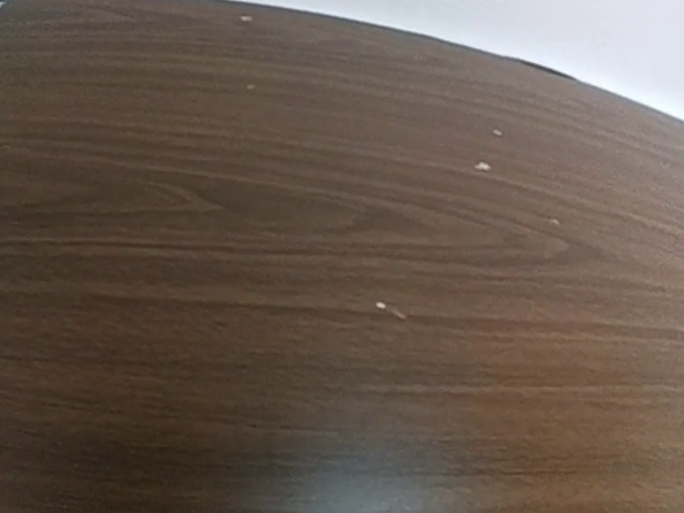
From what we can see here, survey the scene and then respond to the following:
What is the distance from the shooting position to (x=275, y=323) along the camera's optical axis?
223mm

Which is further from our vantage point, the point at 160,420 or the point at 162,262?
the point at 162,262

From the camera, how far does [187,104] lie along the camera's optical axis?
30.3 cm

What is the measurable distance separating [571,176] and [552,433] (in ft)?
0.675

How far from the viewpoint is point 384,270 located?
257mm

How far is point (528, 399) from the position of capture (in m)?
0.230

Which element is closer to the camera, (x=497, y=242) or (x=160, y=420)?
(x=160, y=420)

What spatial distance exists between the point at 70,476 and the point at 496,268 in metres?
0.222

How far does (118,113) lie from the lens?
28.4 centimetres

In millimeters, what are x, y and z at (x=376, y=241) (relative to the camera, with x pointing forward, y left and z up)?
(268, -17, 8)

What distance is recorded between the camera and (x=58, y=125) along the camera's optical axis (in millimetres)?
267

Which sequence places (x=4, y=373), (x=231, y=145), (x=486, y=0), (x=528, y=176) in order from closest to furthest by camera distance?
(x=4, y=373), (x=231, y=145), (x=528, y=176), (x=486, y=0)

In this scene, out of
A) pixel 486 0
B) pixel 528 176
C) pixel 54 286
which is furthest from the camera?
pixel 486 0

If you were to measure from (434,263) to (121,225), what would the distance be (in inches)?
5.97

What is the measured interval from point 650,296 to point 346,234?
0.647ft

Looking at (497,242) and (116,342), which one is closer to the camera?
(116,342)

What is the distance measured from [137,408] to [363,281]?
0.116m

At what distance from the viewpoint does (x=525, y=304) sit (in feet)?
0.875

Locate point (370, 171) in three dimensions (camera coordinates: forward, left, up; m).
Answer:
(0.301, -0.016, 0.047)

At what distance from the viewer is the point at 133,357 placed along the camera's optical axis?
0.196m

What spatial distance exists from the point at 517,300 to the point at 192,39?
273mm

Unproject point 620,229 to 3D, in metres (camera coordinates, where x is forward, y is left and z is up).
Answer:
(0.336, -0.188, 0.021)

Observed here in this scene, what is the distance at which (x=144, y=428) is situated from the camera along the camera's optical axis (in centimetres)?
18.0
